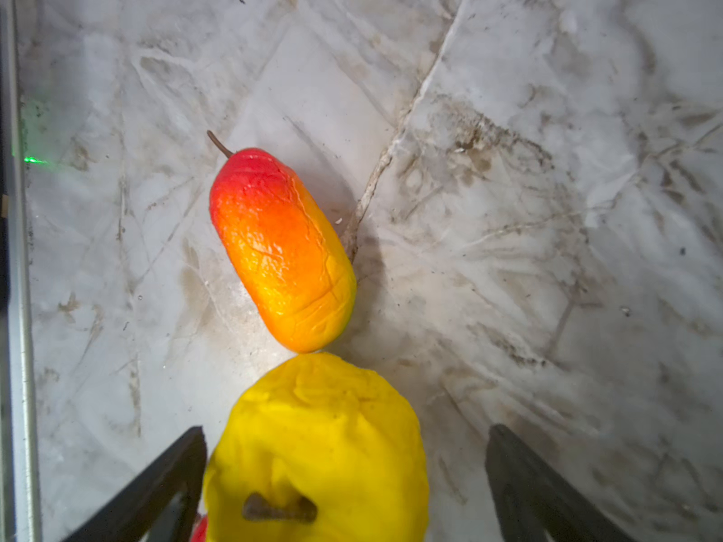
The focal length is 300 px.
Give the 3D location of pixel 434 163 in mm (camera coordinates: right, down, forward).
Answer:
(34, -47, 143)

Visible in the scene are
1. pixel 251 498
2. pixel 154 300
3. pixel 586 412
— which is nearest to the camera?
pixel 251 498

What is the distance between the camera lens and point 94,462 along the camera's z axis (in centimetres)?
14.4

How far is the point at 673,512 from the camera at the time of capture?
0.119m

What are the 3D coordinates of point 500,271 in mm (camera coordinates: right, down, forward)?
(60, 0, 134)

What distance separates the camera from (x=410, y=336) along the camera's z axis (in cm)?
13.5

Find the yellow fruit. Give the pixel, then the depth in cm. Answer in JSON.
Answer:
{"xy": [319, 446], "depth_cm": 7.3}

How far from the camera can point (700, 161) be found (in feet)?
0.429

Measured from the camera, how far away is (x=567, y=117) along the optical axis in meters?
0.139

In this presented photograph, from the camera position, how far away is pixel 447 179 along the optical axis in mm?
141

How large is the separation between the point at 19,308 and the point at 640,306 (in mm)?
302

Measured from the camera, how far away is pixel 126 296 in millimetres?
152

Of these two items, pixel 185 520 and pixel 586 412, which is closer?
pixel 185 520

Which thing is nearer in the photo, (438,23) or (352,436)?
(352,436)

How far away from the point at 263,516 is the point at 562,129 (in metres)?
0.172

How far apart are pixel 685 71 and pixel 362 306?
6.62 inches

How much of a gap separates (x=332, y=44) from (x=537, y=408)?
0.186 m

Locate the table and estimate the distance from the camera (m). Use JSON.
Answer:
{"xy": [578, 188], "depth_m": 0.135}

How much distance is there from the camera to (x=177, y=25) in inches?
6.61
